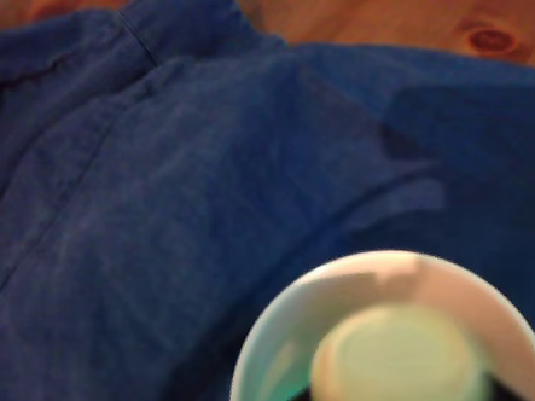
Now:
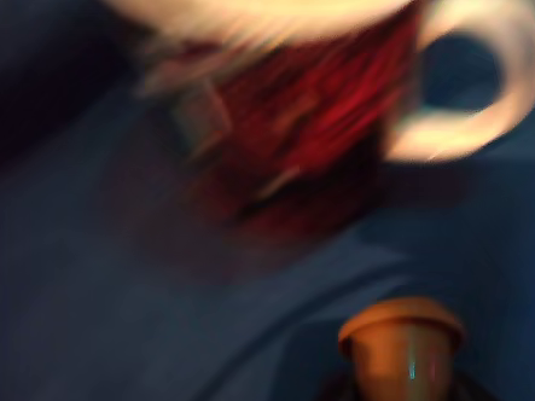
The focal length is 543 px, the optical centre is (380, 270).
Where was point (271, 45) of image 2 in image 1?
out of view
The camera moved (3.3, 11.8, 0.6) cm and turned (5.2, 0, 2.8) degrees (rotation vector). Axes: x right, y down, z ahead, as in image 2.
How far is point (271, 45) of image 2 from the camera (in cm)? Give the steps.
In image 1: out of view, so can't triangulate
Depth by eye ≈ 10.5 cm
